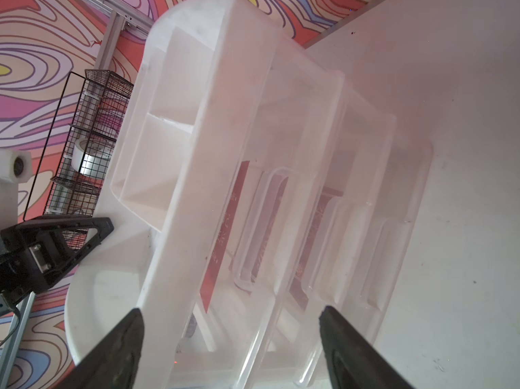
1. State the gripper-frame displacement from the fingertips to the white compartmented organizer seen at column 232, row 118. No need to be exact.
Left: 0.00m; up: 0.07m; forward: 0.05m
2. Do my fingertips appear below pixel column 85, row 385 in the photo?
No
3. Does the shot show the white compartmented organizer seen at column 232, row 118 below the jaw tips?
No
